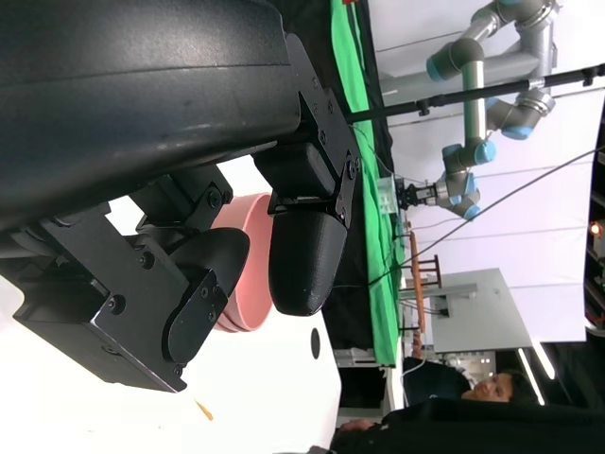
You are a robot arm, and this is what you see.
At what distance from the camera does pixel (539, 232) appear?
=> 231.1 cm.
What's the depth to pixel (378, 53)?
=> 227.9 cm.
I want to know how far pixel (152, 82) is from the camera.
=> 6.2 cm.
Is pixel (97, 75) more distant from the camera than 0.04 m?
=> Yes.
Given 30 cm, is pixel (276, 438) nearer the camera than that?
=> No.
